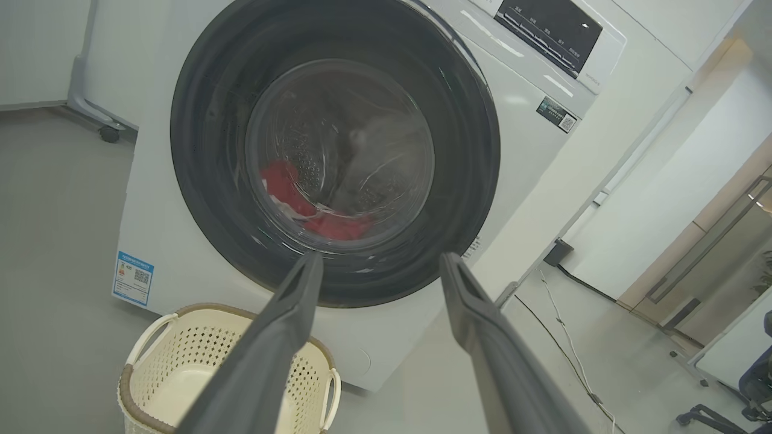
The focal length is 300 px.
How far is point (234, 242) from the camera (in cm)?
44.3
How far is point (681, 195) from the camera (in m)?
2.43
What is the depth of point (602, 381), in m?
1.31
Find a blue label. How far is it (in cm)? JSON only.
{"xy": [133, 278], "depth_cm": 49.6}
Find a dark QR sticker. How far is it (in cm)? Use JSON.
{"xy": [555, 114], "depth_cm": 41.1}
